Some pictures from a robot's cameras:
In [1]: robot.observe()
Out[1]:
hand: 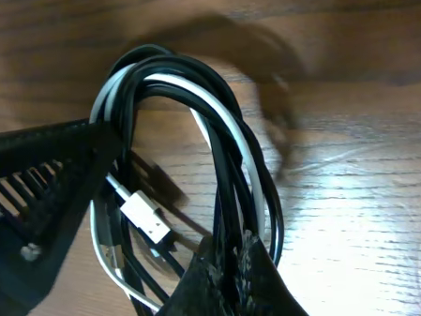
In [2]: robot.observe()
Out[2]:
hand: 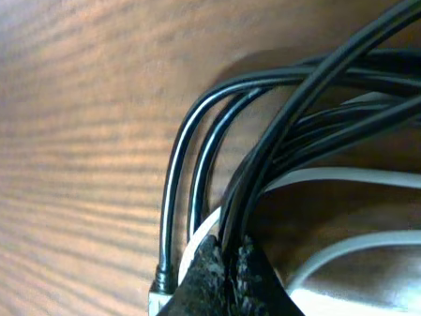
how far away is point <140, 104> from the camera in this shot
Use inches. 4.1 in
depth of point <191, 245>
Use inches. 3.9 in
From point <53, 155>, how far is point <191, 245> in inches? 3.2 in
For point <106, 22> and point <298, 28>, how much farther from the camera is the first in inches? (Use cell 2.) 1.2 in
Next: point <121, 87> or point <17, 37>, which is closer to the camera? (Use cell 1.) point <121, 87>
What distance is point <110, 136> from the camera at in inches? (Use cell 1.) 5.6 in
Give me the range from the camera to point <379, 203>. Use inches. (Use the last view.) 2.8 in
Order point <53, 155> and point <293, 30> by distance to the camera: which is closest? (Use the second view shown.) point <293, 30>
